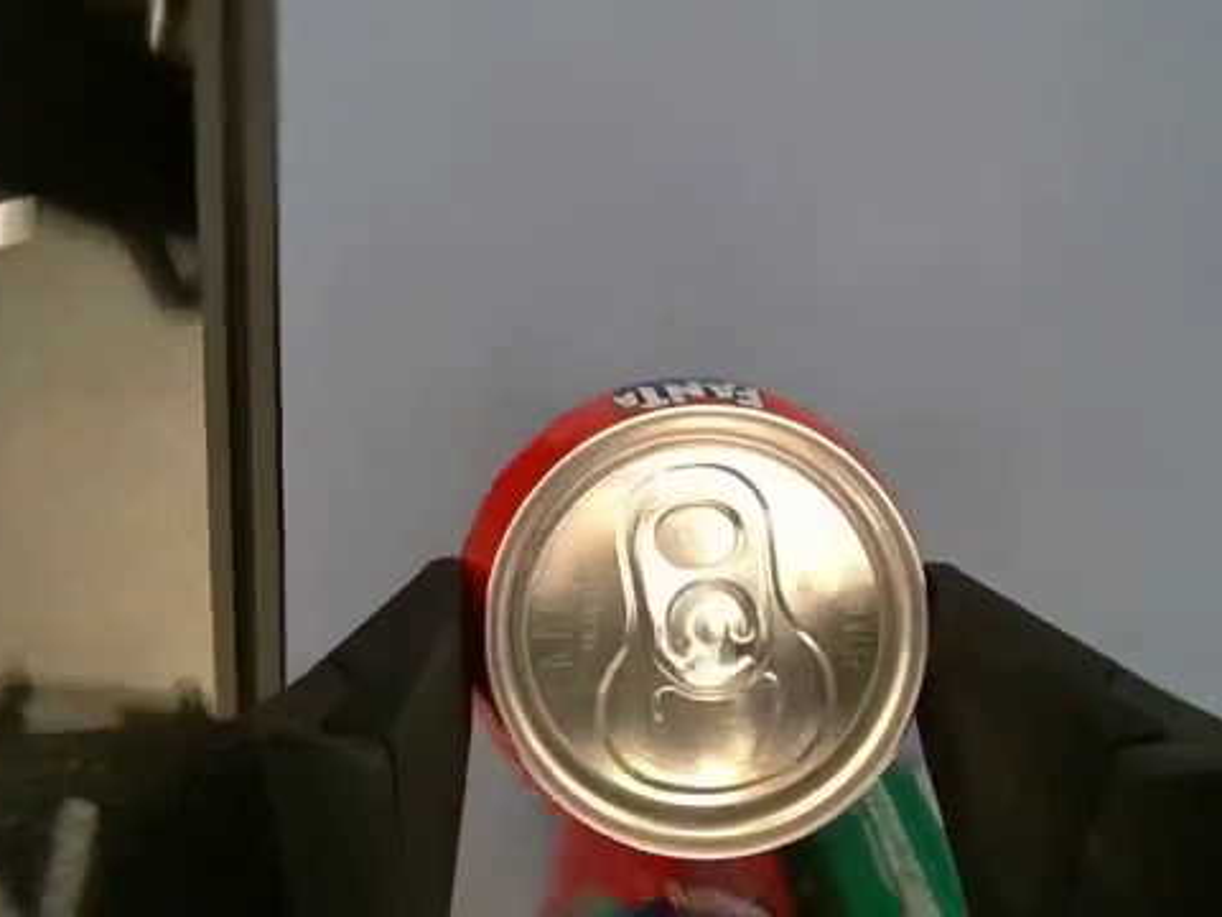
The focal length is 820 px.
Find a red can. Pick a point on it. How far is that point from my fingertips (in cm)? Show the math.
Where the fingertips would meet: pixel (700, 603), depth ≈ 10.9 cm
Red can: pixel (696, 576), depth ≈ 9.5 cm
Forward = object depth - fingertip depth = 9.5 - 10.9 = -1.4 cm
Right of the fingertips ≈ -0.2 cm
Down from the fingertips ≈ -0.5 cm
Distance = sqrt(forward^2 + right^2 + down^2) = sqrt((-1.4)^2 + (-0.2)^2 + (-0.5)^2) = 1.5 cm
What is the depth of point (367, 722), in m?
0.067
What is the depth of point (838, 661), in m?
0.094
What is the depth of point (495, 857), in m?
0.187
